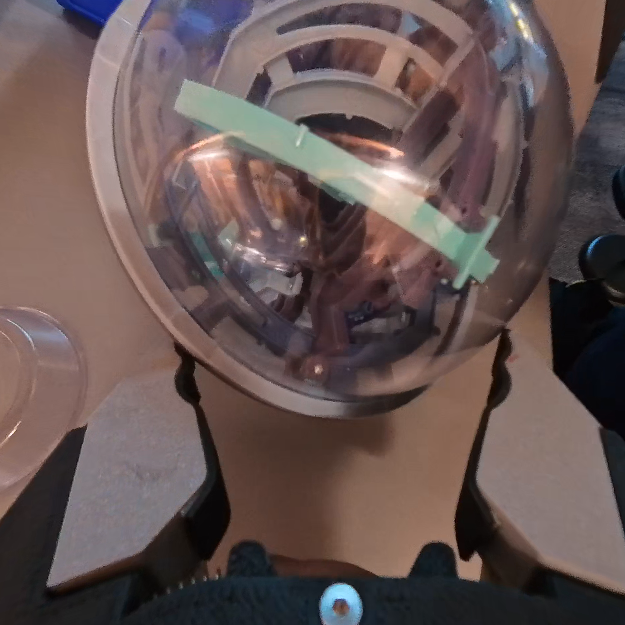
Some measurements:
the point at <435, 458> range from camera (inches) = 7.1
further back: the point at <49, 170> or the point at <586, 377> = point at <586, 377>
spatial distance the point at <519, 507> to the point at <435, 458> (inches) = 5.2
